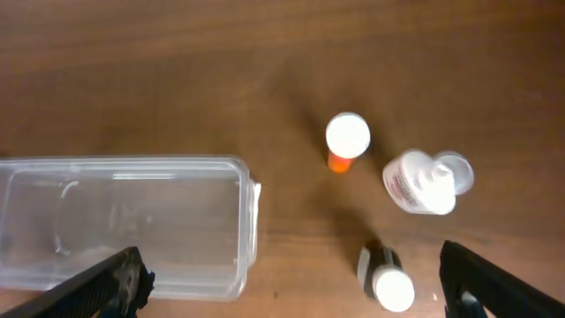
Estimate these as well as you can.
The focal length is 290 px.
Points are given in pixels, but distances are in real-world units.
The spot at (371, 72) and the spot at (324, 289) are 0.275 meters apart.
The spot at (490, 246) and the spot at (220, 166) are 0.312 meters apart.
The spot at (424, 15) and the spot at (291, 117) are 0.219 meters apart.
